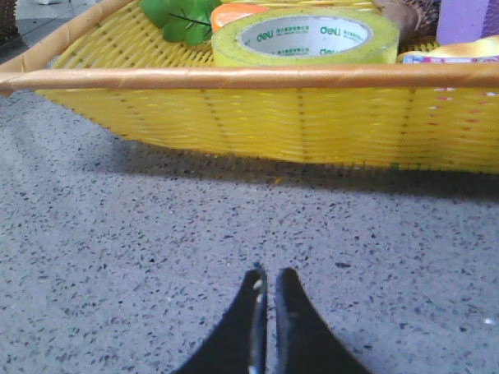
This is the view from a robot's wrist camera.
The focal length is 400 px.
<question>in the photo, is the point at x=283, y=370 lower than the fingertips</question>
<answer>Yes.</answer>
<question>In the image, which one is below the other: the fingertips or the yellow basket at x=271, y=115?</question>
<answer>The fingertips appear below the yellow basket at x=271, y=115 in the image.</answer>
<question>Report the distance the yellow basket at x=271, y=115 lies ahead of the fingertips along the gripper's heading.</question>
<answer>It's 4 inches.</answer>
